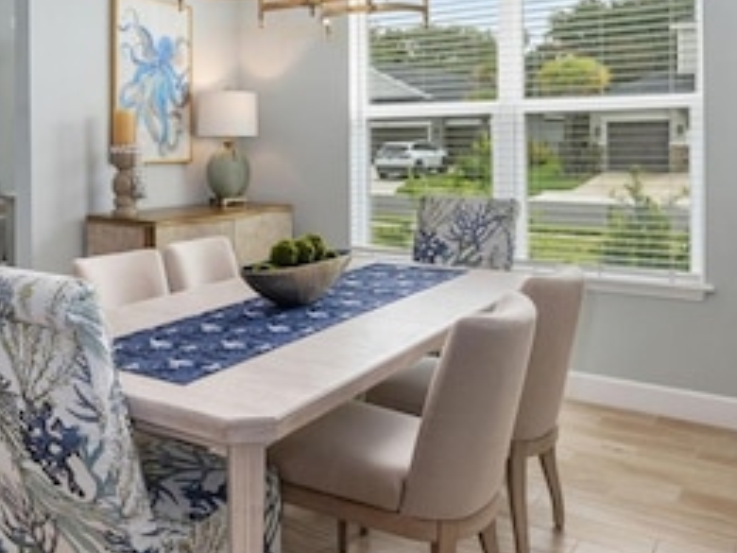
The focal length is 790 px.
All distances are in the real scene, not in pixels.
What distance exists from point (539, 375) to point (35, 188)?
247 centimetres

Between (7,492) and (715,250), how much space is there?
323cm

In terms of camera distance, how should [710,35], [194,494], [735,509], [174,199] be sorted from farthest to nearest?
[174,199]
[710,35]
[735,509]
[194,494]

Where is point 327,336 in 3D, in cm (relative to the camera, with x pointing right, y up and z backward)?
(-13, -15, -216)

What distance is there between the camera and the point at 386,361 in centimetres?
197

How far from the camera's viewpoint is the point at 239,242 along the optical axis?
4.34 m

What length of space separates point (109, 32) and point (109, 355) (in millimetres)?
3007

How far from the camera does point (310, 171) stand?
476 cm

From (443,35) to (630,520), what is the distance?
8.26 ft

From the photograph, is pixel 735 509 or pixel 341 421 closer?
pixel 341 421

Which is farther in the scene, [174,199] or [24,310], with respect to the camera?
[174,199]

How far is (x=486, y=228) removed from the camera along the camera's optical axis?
357 centimetres

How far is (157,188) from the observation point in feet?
14.3

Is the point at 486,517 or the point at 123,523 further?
the point at 486,517

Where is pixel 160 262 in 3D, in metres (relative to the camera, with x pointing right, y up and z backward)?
(-0.76, 0.05, -2.76)

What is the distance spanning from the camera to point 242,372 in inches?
70.8

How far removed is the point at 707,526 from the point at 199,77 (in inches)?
130

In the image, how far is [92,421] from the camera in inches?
57.0

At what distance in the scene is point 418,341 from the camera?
215 centimetres

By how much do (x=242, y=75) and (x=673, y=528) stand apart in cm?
335

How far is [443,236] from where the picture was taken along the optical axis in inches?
143

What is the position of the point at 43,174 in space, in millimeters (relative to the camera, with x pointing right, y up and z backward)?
(-1602, 493, -3624)

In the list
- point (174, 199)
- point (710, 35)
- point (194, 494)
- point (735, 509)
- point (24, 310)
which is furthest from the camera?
point (174, 199)
